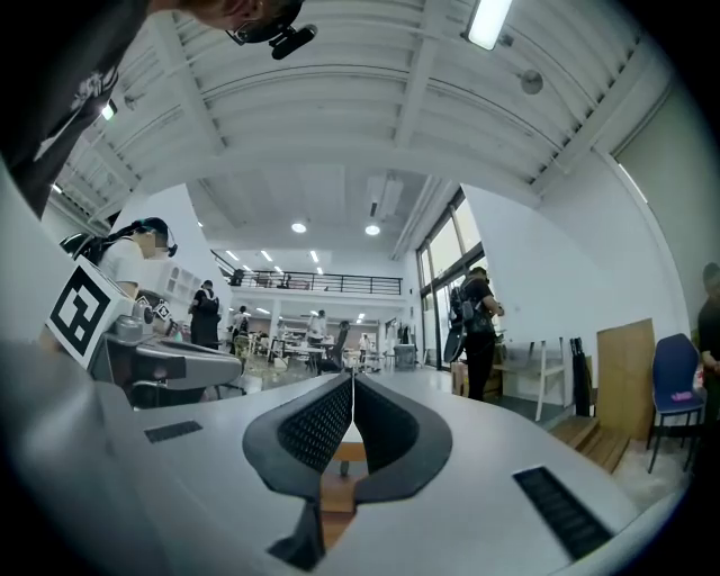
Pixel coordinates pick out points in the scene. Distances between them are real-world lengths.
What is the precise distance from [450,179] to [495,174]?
0.602 meters

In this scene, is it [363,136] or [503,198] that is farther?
[503,198]

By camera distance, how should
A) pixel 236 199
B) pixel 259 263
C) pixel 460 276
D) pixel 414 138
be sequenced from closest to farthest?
pixel 414 138, pixel 460 276, pixel 236 199, pixel 259 263

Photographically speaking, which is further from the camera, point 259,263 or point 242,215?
point 259,263

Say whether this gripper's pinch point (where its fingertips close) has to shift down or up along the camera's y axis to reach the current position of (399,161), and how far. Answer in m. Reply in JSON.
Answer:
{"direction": "up", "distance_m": 1.260}

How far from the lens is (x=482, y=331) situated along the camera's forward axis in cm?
152.4

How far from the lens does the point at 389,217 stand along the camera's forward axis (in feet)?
18.894

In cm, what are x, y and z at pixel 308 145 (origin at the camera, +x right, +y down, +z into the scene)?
(-43.1, -128.4, 122.4)

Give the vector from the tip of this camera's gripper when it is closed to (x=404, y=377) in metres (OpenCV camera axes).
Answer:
(1.083, 1.956, 3.436)

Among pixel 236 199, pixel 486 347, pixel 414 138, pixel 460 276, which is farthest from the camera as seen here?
pixel 236 199

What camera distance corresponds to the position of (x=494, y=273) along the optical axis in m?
2.362

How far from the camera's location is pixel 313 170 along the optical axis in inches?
170.35

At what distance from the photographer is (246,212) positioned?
572.4 cm

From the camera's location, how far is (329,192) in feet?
16.762

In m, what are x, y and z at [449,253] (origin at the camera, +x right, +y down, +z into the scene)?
(2.523, -0.972, 4.264)

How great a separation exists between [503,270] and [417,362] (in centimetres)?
408.6

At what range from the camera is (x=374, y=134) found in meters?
1.266

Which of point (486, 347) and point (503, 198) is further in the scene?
point (503, 198)

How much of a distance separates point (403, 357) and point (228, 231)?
8844 mm

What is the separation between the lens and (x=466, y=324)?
164.1 cm

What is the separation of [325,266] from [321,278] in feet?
1.909

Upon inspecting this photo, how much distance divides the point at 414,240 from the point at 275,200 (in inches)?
205.84

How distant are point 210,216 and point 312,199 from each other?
4.668 m

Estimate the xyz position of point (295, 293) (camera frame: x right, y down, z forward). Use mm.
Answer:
(-2357, 147, 6272)

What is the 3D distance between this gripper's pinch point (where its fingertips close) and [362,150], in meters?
1.747

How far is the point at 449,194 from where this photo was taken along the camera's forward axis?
3846mm

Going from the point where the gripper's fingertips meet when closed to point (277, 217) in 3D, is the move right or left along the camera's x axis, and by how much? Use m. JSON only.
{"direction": "left", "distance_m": 3.171}
